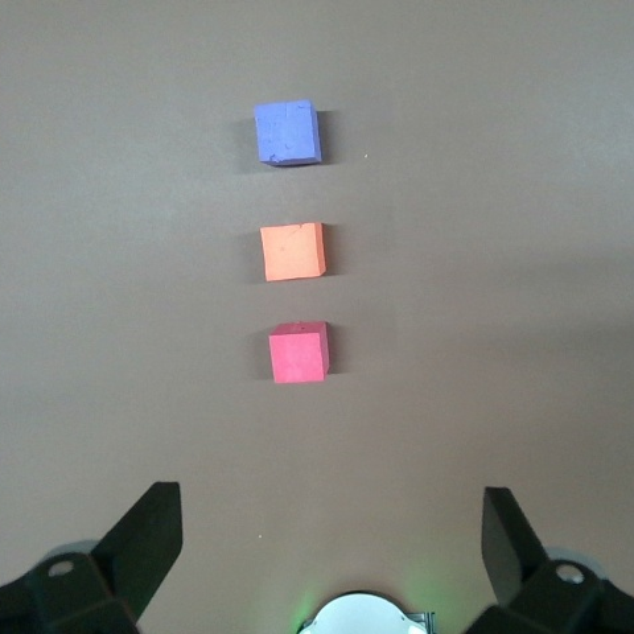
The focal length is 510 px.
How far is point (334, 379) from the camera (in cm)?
66.5
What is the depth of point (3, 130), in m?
0.611
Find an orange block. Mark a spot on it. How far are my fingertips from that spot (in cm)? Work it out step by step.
Where the fingertips would meet: at (332, 516), depth ≈ 16.4 cm
Orange block: at (295, 254), depth ≈ 57.4 cm
Ahead = object depth - fingertip depth = 57.4 - 16.4 = 41.0 cm
Right of the fingertips ≈ -6.7 cm
Down from the fingertips ≈ -13.9 cm
Total distance = sqrt(ahead^2 + right^2 + down^2) = sqrt(41.0^2 + (-6.7)^2 + (-13.9)^2) = 43.8 cm
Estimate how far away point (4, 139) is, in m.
0.613
